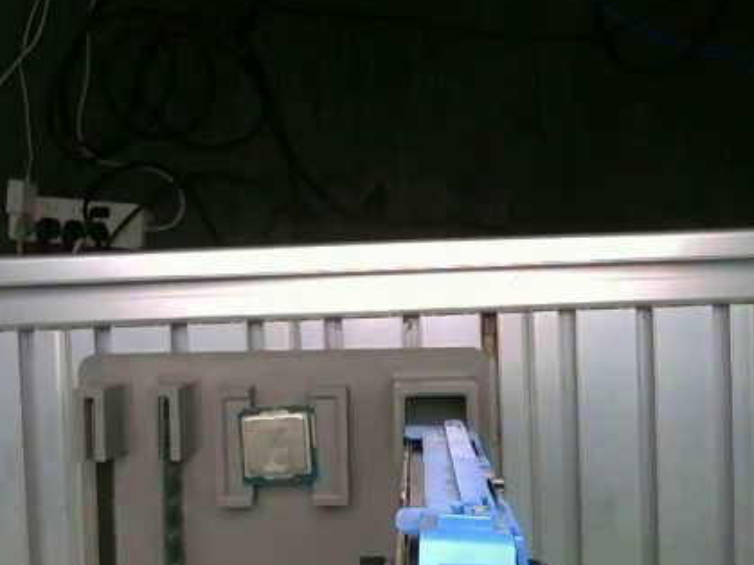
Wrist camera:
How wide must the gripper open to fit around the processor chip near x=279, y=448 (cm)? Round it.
roughly 3 centimeters
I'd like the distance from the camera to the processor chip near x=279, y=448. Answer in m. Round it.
I'd say 0.34 meters.
